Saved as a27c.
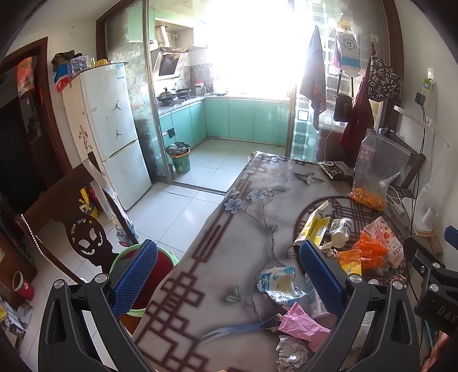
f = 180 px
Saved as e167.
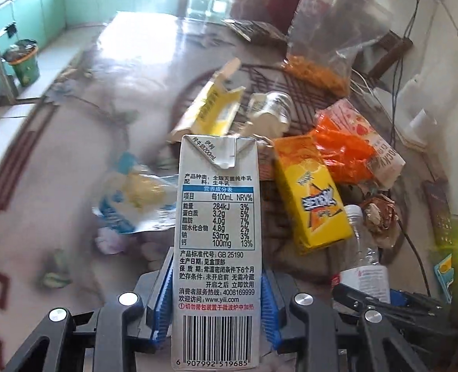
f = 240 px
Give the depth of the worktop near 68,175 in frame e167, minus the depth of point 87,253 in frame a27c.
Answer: -275 millimeters
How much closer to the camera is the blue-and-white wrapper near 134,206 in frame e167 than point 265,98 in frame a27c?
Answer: 2087 millimeters
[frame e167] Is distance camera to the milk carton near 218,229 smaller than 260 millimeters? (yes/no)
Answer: yes
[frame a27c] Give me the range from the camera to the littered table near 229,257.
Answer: 402 millimeters
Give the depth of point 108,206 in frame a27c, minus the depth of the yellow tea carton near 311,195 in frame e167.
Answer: 418 millimeters
